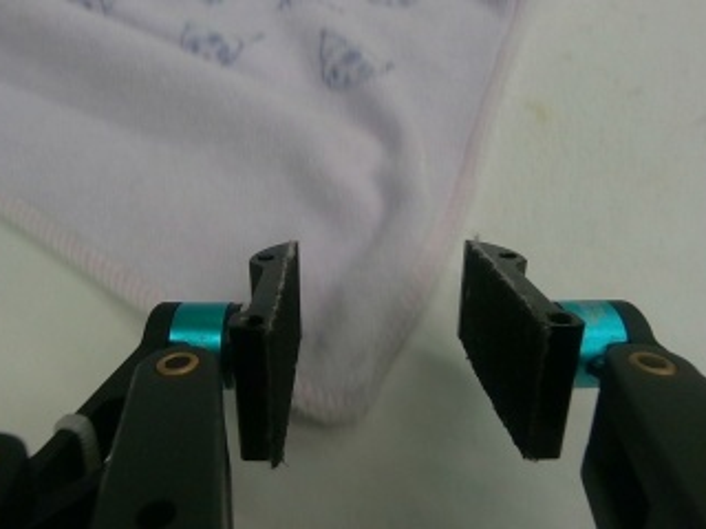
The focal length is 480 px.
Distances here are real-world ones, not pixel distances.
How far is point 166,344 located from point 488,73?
0.143 meters

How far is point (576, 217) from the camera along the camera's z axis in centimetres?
13.6

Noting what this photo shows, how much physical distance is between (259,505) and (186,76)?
0.131 m

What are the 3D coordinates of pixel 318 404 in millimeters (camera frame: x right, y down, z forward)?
(-8, 31, 106)

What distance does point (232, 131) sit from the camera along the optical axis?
0.482 feet

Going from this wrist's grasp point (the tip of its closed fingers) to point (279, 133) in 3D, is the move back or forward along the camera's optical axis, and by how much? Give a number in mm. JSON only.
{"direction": "forward", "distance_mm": 35}

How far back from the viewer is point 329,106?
6.14 inches

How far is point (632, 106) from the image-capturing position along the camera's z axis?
0.161 meters

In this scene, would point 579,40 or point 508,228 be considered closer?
point 508,228

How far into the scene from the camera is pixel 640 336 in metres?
0.076

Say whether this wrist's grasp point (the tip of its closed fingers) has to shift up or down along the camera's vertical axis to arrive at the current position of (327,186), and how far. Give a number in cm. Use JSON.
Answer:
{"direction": "up", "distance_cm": 2.9}

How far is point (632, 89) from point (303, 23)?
119 millimetres

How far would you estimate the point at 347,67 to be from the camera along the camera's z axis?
0.167 m

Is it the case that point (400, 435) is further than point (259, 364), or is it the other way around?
point (400, 435)

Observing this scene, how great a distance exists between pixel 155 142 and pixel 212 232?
50mm

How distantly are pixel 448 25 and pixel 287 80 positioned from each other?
6.8 cm

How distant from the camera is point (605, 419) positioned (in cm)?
6.8

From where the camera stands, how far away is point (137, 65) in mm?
157

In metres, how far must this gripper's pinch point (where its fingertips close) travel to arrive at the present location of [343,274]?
0.013

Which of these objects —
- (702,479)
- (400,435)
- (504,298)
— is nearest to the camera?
(702,479)

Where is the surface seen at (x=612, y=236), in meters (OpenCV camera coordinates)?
(0.070, -0.008, 0.133)

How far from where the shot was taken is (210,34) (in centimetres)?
17.2

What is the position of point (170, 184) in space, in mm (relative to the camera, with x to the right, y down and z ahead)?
(-53, -23, 137)

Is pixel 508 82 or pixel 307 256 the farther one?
pixel 508 82

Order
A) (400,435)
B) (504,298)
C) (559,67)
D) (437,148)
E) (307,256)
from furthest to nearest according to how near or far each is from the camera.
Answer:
(559,67), (437,148), (307,256), (400,435), (504,298)

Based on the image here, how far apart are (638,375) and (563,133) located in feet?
0.355

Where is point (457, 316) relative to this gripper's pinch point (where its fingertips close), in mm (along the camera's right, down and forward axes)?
(22, 6, 6)
